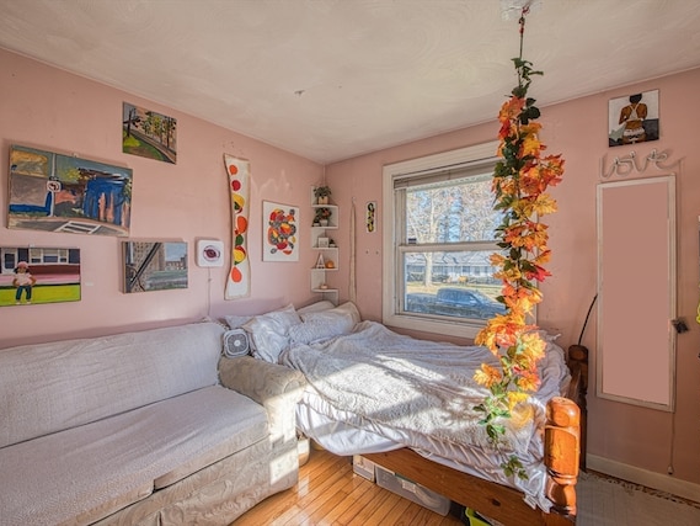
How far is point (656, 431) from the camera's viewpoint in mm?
1858

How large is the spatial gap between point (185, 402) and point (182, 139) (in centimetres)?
194

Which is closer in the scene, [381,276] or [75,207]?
[75,207]

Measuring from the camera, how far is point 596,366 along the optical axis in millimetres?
2028

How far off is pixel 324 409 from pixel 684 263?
95.1 inches

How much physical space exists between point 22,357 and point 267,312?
1659 mm

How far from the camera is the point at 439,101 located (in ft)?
7.05

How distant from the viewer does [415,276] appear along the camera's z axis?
3.02 m

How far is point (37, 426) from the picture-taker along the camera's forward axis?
1.51 meters

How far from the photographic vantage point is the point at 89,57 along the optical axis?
172cm

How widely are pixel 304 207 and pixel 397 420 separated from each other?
2.41 m

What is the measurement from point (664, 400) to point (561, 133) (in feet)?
6.18

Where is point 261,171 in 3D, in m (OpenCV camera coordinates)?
(-0.87, -0.89, 2.90)

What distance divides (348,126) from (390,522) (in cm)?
278

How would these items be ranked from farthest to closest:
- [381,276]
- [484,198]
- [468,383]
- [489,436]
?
1. [381,276]
2. [484,198]
3. [468,383]
4. [489,436]

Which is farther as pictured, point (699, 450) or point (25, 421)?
point (699, 450)

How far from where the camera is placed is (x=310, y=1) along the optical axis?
1331 millimetres

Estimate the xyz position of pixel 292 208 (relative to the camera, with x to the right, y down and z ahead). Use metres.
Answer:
(-0.62, -0.58, 3.19)

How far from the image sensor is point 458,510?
1676 millimetres

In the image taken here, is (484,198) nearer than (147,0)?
No

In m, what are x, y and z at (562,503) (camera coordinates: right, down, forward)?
(0.82, 0.92, 1.13)

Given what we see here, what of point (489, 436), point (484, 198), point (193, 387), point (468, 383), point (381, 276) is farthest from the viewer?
point (381, 276)

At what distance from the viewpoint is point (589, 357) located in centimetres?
206
